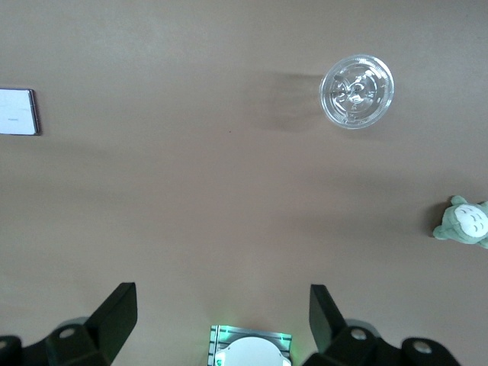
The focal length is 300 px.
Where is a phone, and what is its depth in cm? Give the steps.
Pixel: (17, 111)
Opposite edges: (20, 88), (20, 135)
Size in the image = 135 − 88 = 47 px
Actual size ≈ 8.8 cm
Depth = focal length × actual size ÷ size in the image = 300 × 8.8 ÷ 47 = 56.2 cm
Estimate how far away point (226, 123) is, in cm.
56.4
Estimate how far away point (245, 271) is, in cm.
65.9
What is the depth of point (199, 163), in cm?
59.0
